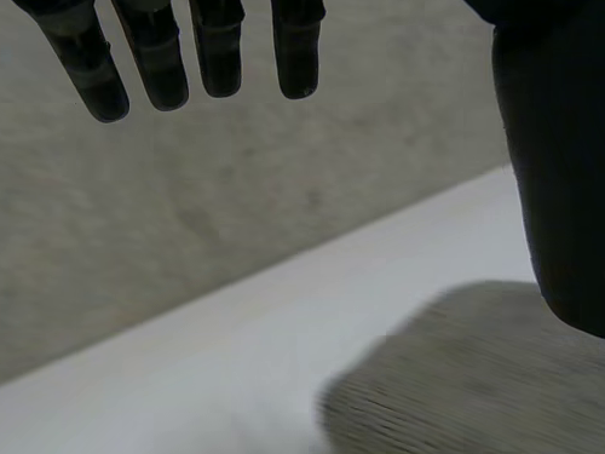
From where the picture was taken, pixel column 125, row 298 is about 61.8 cm away.
The image puts pixel column 113, row 246 at a depth of 60.8 cm.
Seen from the camera, pixel column 6, row 208 lies further off than pixel column 277, row 423 by about 21.2 cm.
As far as I can tell, pixel column 232, row 385 is 41.1 cm from the camera.
